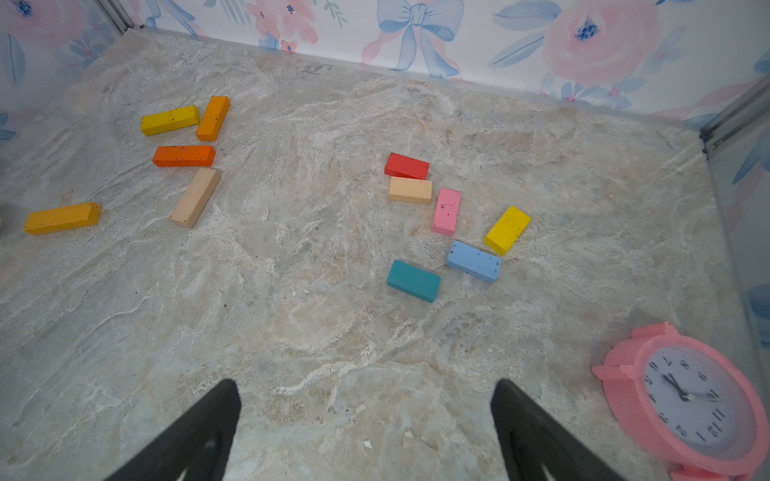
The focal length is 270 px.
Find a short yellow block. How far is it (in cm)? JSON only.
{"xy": [501, 237], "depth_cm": 34.6}
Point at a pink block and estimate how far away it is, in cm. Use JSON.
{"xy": [445, 219], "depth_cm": 36.2}
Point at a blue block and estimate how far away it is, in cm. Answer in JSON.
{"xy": [410, 279], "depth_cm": 32.9}
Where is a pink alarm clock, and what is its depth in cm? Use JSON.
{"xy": [685, 403], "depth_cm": 25.8}
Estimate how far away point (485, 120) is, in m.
0.45
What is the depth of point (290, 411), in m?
0.29
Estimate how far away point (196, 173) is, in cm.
40.6
